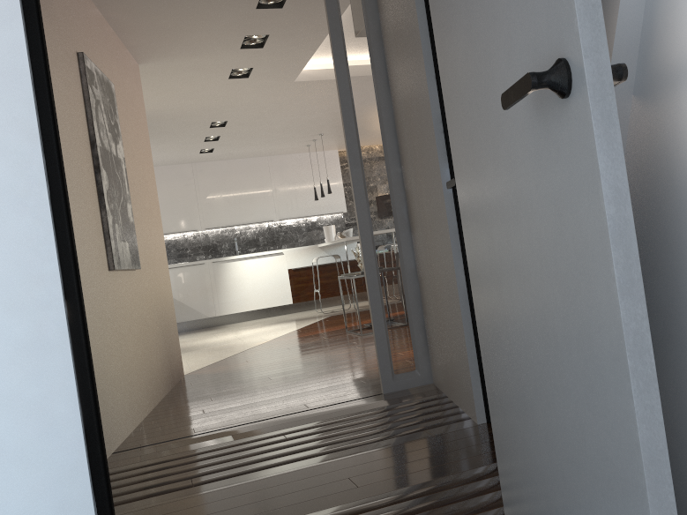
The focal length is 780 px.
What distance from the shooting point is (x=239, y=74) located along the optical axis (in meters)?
7.18

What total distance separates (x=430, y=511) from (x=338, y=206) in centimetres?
1072

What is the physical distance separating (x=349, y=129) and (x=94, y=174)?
1362mm

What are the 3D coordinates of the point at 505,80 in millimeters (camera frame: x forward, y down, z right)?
(1416, -331, 301)

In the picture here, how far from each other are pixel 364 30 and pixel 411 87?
86cm

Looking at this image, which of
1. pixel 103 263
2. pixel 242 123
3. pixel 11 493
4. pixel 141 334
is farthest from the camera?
pixel 242 123

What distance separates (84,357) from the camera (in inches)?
68.7

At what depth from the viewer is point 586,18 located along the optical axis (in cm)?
104

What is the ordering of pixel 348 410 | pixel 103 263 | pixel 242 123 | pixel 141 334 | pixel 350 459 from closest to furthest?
pixel 350 459
pixel 348 410
pixel 103 263
pixel 141 334
pixel 242 123

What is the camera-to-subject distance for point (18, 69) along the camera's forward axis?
171 centimetres

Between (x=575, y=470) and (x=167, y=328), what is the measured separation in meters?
4.92

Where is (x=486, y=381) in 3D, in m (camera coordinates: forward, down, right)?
(1.96, 0.32, 0.36)

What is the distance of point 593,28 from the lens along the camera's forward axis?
1041 millimetres

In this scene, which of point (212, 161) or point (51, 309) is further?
point (212, 161)

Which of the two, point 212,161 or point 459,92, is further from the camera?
point 212,161

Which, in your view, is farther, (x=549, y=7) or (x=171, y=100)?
(x=171, y=100)

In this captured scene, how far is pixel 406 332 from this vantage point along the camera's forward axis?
13.8 feet

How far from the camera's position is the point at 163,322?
230 inches

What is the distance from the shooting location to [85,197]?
4064 mm

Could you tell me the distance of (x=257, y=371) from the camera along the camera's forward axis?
594 centimetres

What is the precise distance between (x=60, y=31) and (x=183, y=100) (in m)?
3.91

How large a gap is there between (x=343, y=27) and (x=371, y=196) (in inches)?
35.9

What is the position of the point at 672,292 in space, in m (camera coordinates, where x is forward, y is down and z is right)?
(1.24, 0.06, 0.55)
